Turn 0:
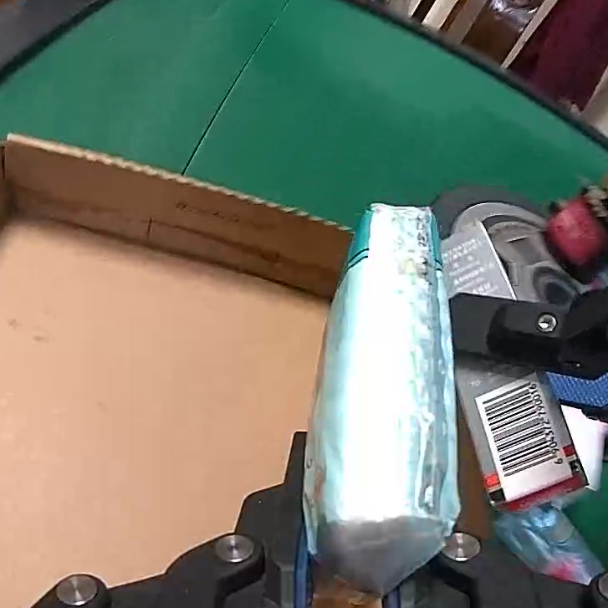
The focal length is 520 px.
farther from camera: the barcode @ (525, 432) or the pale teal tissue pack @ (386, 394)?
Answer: The barcode.
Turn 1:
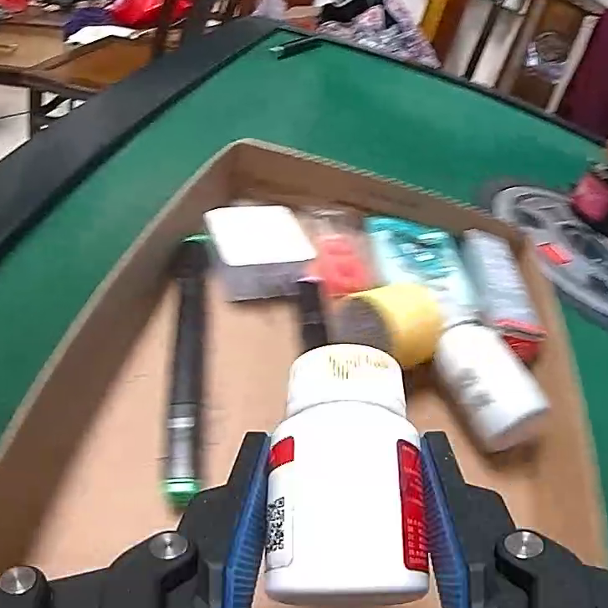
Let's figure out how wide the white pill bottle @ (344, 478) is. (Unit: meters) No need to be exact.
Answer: 0.03 m.
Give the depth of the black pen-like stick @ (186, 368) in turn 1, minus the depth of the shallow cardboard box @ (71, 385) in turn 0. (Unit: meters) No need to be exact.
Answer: 0.05 m.
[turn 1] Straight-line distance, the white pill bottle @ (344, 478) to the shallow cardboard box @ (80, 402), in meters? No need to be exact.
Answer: 0.13 m.
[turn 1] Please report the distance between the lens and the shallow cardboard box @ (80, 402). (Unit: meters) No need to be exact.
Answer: 0.18 m.
